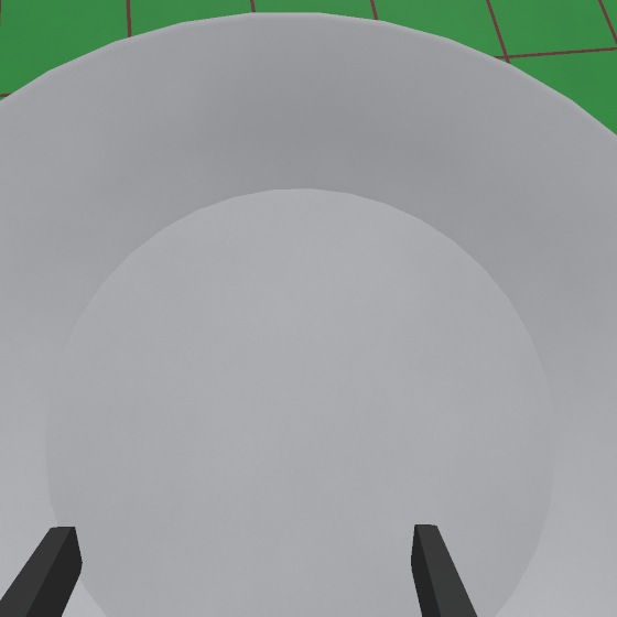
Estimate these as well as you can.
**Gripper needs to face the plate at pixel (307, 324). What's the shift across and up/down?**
Right: 1.3 centimetres, up: 1.8 centimetres.

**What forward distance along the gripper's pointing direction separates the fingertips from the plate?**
Approximately 6.6 centimetres.

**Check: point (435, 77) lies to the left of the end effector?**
No.

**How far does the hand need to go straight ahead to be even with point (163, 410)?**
Approximately 4.7 centimetres.

